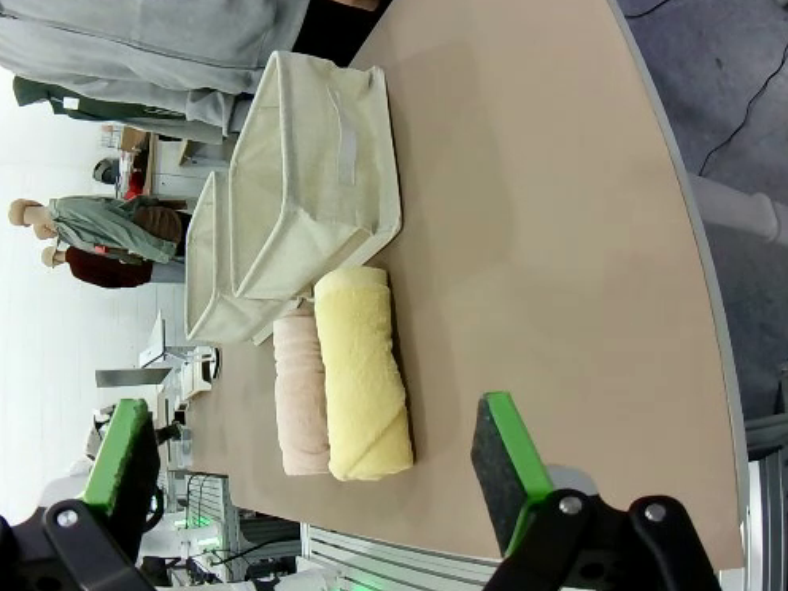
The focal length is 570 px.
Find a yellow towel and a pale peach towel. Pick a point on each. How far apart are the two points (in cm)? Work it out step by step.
Yellow towel: at (367, 417), depth: about 53.2 cm
Pale peach towel: at (301, 412), depth: about 68.8 cm
Offset across the image: about 7.9 cm
Depth offset = 68.8 - 53.2 = 15.6 cm
Total distance = sqrt(offset across the image^2 + depth offset^2) = sqrt(7.9^2 + 15.6^2) = 17.5 cm
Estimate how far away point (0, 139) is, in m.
4.854
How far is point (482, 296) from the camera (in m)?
0.466
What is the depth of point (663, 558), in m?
0.075
